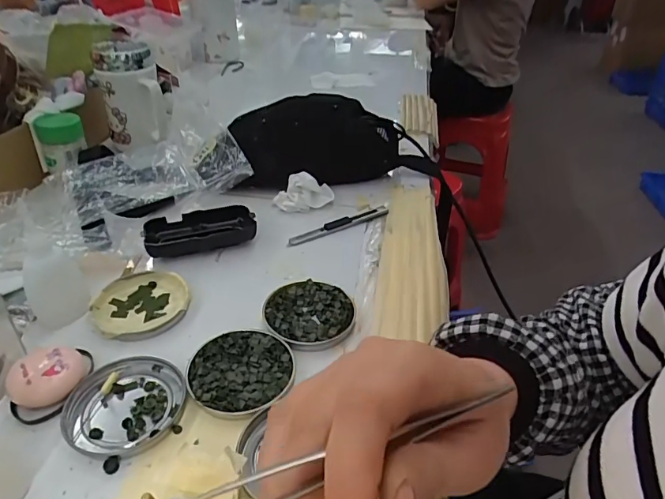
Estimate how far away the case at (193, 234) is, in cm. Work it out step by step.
Edges: (143, 241), (256, 221)
Actual span ~ 12.0 cm
Apparent span = sqrt((256 - 143)**2 + (241 - 221)**2) = 115 px
Focal length ~ 470 px
Distance = focal length * actual span / apparent span = 470 * 12.0 / 115 = 49.0 cm
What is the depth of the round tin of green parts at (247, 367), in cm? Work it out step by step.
Edges: (186, 373), (294, 373)
Actual span ~ 8.2 cm
Apparent span = 294 - 186 = 108 px
Distance = focal length * actual span / apparent span = 470 * 8.2 / 108 = 35.7 cm
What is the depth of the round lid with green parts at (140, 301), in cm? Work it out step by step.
Edges: (92, 321), (189, 289)
Actual span ~ 9.0 cm
Apparent span = sqrt((189 - 92)**2 + (321 - 289)**2) = 102 px
Distance = focal length * actual span / apparent span = 470 * 9.0 / 102 = 41.5 cm
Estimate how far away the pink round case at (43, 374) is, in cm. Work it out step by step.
Edges: (8, 395), (87, 356)
Actual span ~ 6.4 cm
Apparent span = sqrt((87 - 8)**2 + (395 - 356)**2) = 88 px
Distance = focal length * actual span / apparent span = 470 * 6.4 / 88 = 34.2 cm
